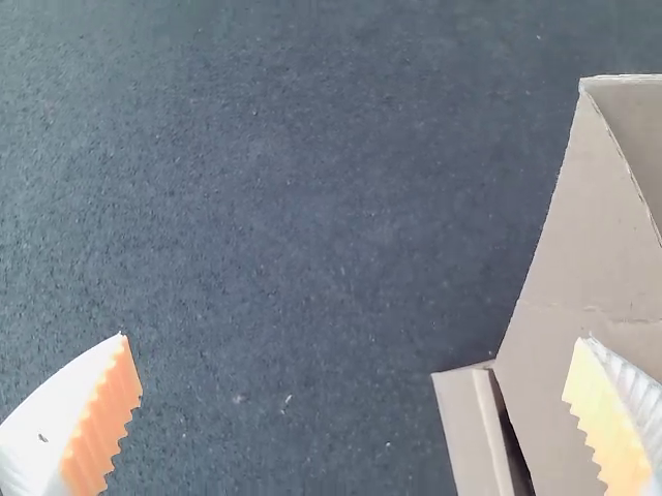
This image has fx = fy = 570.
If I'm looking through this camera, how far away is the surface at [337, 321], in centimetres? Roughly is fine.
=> 29 cm
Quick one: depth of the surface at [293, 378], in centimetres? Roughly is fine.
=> 28 cm
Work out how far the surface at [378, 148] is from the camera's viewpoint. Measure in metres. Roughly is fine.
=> 0.31 m
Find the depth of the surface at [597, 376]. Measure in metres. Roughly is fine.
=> 0.11 m
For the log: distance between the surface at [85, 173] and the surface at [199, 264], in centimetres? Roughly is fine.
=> 9 cm
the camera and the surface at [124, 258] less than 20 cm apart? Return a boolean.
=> False
